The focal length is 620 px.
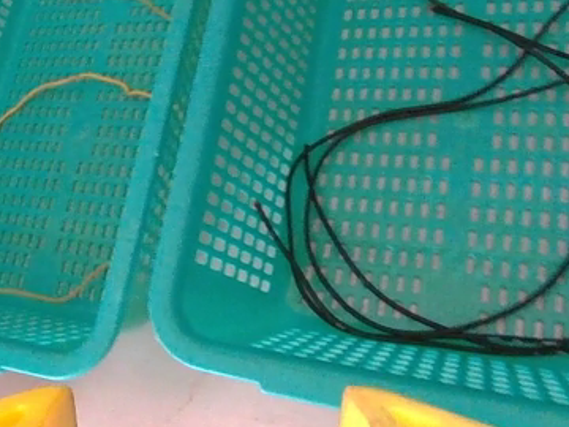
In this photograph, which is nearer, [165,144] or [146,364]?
[165,144]

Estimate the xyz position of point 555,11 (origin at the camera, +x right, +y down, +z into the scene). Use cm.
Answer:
(16.2, -12.2, 39.4)

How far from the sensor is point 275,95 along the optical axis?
1.248 ft

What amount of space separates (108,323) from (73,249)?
0.15 m

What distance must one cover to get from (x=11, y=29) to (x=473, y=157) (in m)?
0.39

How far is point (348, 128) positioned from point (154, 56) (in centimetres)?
16.8

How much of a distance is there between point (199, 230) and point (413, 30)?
0.681ft

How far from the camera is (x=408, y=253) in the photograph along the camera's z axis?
14.74 inches

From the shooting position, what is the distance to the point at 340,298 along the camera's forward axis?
36.9 cm

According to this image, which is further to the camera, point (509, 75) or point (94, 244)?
point (94, 244)

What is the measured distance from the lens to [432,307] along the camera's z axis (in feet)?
1.19

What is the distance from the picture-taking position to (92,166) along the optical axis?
0.45 m

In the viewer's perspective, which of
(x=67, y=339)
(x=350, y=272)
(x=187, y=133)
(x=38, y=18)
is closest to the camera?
(x=187, y=133)

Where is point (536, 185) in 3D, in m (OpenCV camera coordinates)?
(0.139, -0.016, 0.368)

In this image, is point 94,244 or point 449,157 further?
point 94,244

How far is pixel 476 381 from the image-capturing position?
0.916ft

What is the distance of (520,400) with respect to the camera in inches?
9.83

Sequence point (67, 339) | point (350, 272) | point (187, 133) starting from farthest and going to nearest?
point (350, 272) > point (67, 339) > point (187, 133)

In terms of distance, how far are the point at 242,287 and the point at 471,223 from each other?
0.14 metres

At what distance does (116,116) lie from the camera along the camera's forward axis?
45.8 centimetres

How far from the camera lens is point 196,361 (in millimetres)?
280

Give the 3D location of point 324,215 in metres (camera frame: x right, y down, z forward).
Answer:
(0.024, 0.001, 0.394)
